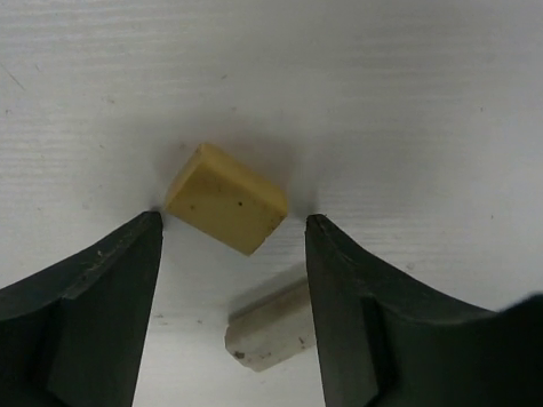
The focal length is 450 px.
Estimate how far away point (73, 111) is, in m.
0.129
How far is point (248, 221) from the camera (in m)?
0.136
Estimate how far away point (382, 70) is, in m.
0.126
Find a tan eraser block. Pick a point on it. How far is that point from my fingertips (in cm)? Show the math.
Where the fingertips would meet: at (231, 220), depth ≈ 14.9 cm
Tan eraser block: at (218, 196), depth ≈ 13.2 cm
Forward = object depth − fingertip depth = 13.2 − 14.9 = -1.7 cm
Right of the fingertips ≈ -0.3 cm
Down from the fingertips ≈ -0.9 cm
Distance = √(forward² + right² + down²) = √((-1.7)² + (-0.3)² + (-0.9)²) = 1.9 cm
